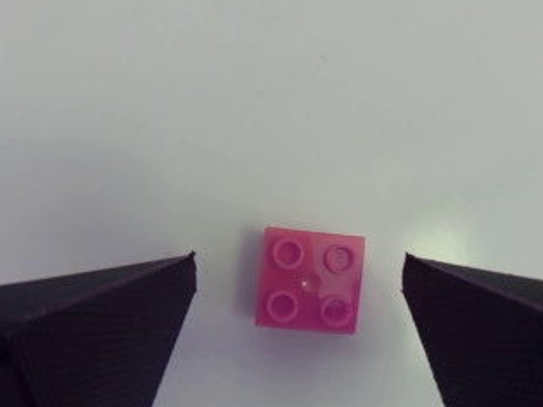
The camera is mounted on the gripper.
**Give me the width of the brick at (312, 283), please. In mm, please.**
31 mm

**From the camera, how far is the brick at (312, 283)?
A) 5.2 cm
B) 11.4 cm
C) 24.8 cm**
B)

